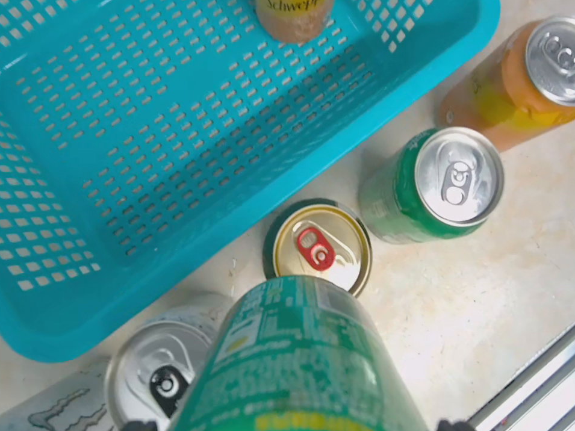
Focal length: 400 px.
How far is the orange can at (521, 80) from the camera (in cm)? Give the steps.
Physical span ≈ 5.9 cm
Edge pixels: (495, 50), (560, 125)
Span in the image = √((560 - 495)² + (125 - 50)²) = 99 px
Depth = focal length × physical span / span in the image = 400 × 5.9 / 99 = 23.8 cm
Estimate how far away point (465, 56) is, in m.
0.251
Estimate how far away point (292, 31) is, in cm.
32.2
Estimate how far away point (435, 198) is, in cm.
23.2
